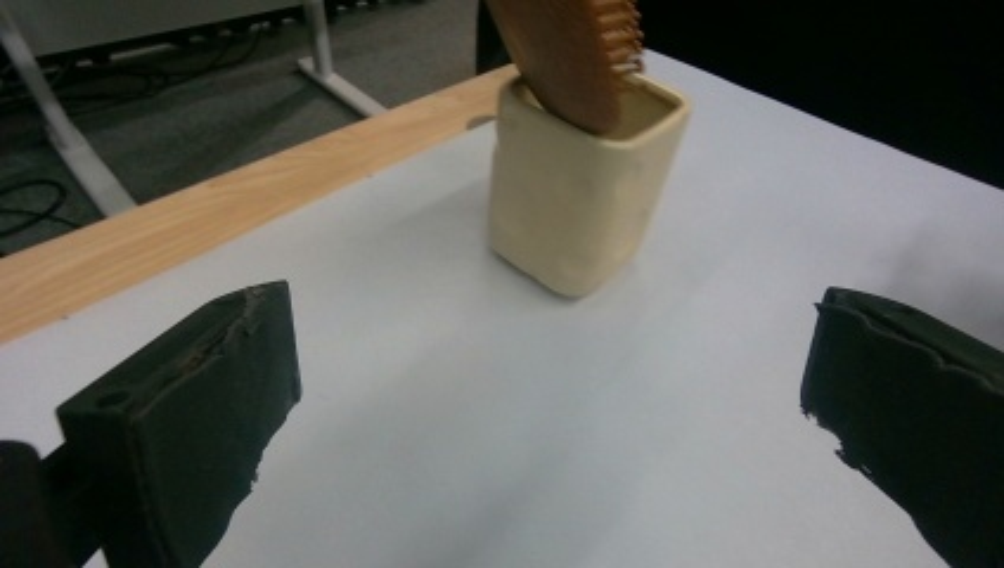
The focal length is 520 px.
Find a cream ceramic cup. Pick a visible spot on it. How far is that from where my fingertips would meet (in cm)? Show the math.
Where the fingertips would meet: pixel (545, 318), depth ~ 11.4 cm
Cream ceramic cup: pixel (576, 181), depth ~ 24.9 cm
Ahead = object depth - fingertip depth = 24.9 - 11.4 = 13.5 cm
Right of the fingertips ~ 2.6 cm
Down from the fingertips ~ -5.8 cm
Distance = sqrt(ahead**2 + right**2 + down**2) = sqrt(13.5**2 + 2.6**2 + (-5.8)**2) = 14.9 cm
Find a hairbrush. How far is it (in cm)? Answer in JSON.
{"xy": [569, 39], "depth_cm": 19.2}
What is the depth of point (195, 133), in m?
1.483
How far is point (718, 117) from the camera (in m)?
0.494
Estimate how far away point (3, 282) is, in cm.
30.4
